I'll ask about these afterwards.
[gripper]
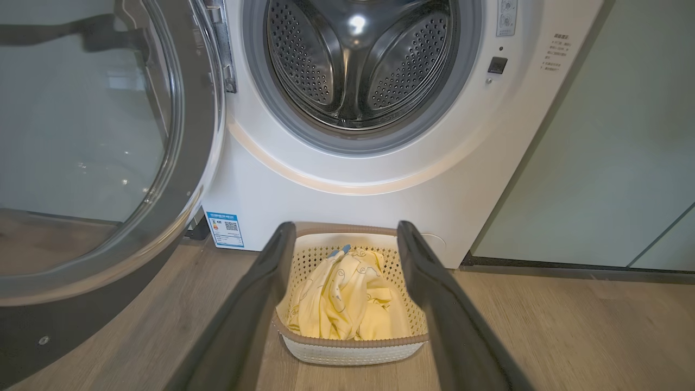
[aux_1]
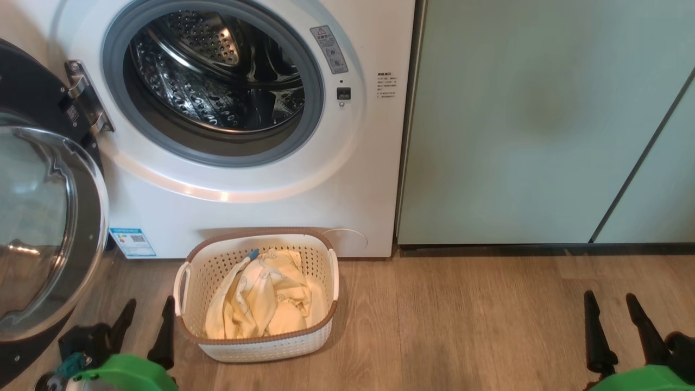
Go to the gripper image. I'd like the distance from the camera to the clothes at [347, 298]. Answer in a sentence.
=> The z-distance from the camera to the clothes at [347, 298] is 464 mm.
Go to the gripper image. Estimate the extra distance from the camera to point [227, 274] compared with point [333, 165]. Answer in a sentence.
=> Along the optical axis, point [227, 274] is offset behind point [333, 165] by 131 mm.
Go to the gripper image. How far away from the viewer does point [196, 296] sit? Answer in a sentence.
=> Along the camera's viewing axis, point [196, 296] is 585 mm out.
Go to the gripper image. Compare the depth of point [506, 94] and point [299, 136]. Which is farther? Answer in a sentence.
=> Out of point [506, 94] and point [299, 136], the one further from the camera is point [299, 136].
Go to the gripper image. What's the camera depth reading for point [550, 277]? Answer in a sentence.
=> Relative to the camera, point [550, 277] sits at a depth of 683 mm.
